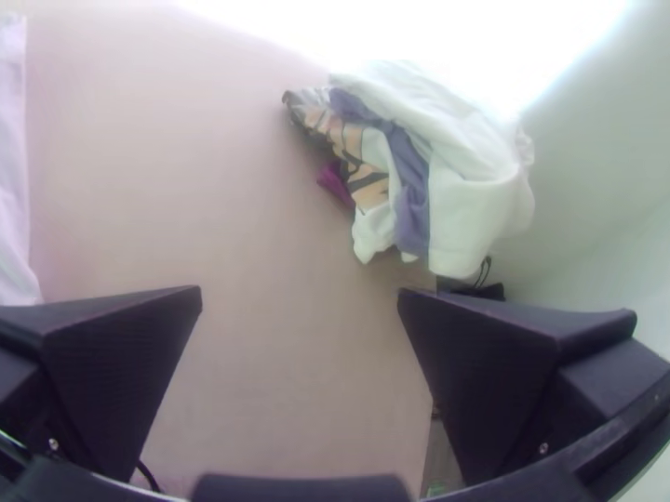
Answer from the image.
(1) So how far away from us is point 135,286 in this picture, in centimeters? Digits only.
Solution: 22.5
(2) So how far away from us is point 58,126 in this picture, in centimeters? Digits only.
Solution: 22.5
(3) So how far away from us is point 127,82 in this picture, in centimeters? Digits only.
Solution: 28.9
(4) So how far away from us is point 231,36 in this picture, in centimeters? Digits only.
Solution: 41.4
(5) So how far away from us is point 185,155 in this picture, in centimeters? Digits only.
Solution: 29.5
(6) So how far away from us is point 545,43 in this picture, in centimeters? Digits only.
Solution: 52.2
